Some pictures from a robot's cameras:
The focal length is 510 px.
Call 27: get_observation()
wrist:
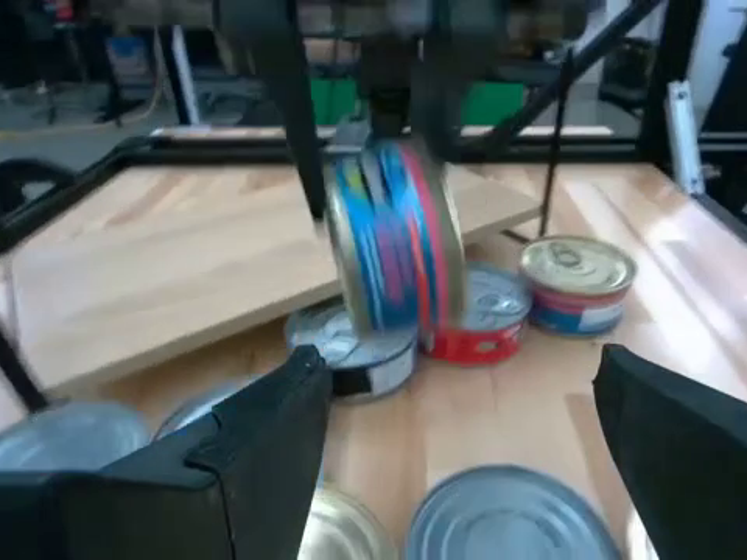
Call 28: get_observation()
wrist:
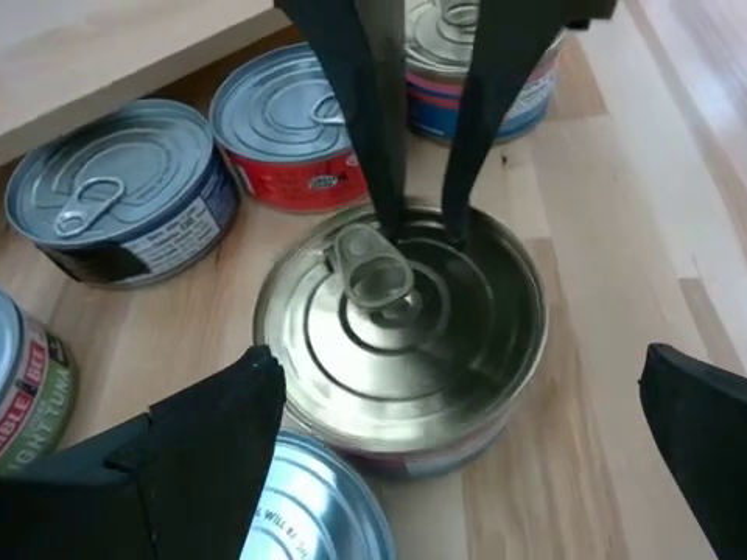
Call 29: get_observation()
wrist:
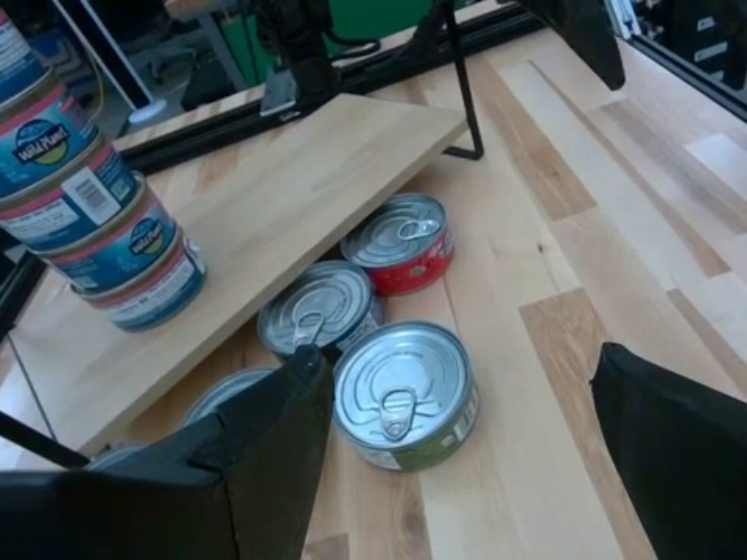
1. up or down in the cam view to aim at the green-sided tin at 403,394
down
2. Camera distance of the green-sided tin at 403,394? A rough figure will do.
~29 cm
